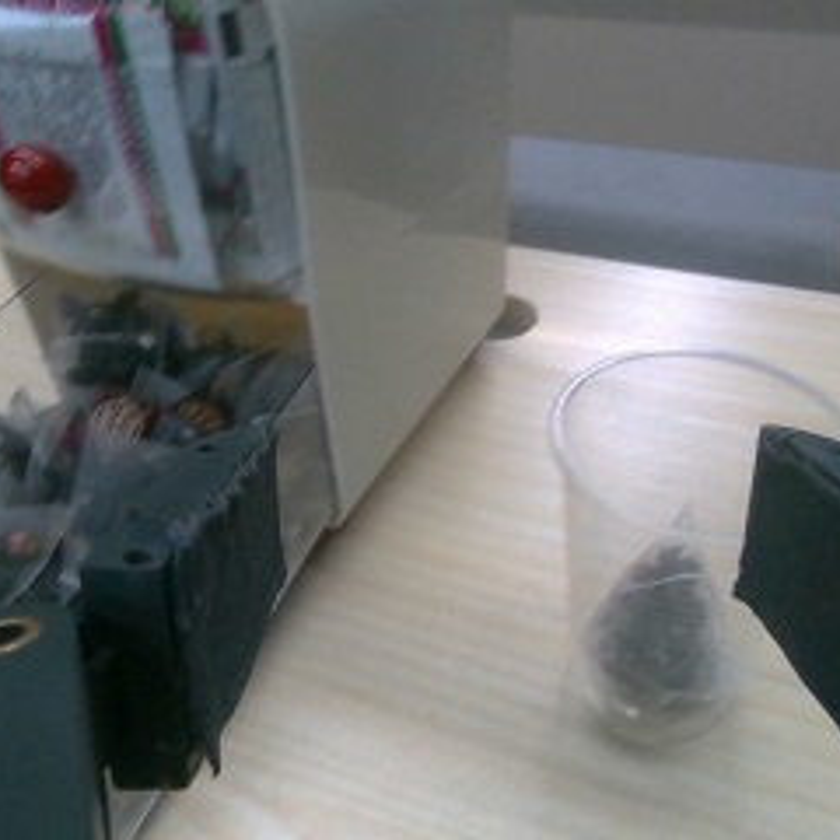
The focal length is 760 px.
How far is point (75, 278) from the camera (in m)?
0.250
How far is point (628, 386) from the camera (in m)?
0.200
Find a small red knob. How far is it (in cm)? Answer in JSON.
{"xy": [33, 173], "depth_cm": 18.7}
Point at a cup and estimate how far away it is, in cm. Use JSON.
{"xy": [663, 411], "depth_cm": 20.4}
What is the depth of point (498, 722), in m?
0.221
